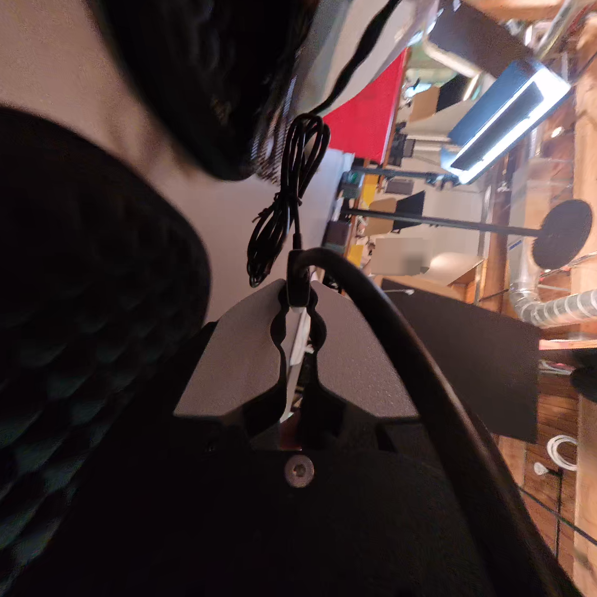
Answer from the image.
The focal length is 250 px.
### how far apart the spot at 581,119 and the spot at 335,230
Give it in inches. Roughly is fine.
184 inches

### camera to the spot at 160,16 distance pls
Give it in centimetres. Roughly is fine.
9 centimetres

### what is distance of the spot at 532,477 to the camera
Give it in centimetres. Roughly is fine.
319 centimetres

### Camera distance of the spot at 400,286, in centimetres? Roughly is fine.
61 centimetres

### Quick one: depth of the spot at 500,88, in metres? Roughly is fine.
0.76 metres

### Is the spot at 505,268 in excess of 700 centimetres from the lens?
no

